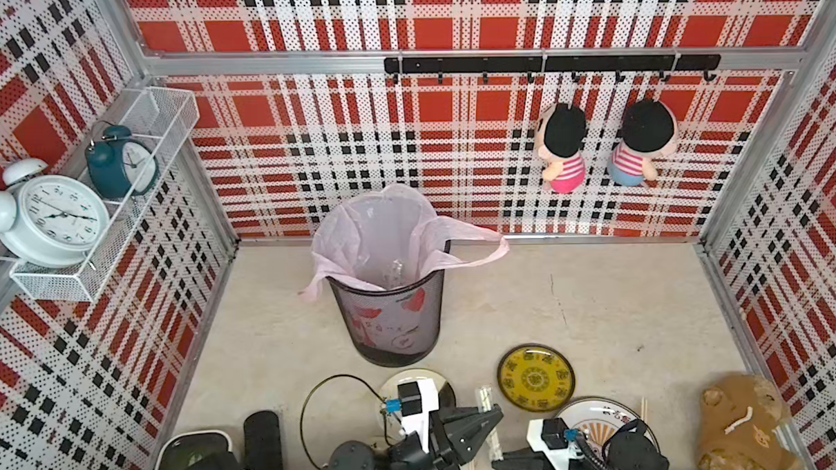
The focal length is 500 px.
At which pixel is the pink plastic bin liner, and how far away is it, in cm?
(393, 237), 96.4 cm
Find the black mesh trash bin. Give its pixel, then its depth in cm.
(390, 327), 89.1 cm
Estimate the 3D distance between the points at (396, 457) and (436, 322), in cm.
41.5
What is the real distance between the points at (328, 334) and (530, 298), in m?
0.450
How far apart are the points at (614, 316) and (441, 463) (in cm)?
61.1
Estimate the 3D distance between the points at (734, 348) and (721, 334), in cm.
4.3
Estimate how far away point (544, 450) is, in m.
0.654
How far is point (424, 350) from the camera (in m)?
1.020
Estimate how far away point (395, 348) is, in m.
0.961
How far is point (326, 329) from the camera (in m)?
1.075
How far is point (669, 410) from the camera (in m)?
0.949
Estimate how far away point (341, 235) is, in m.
0.925
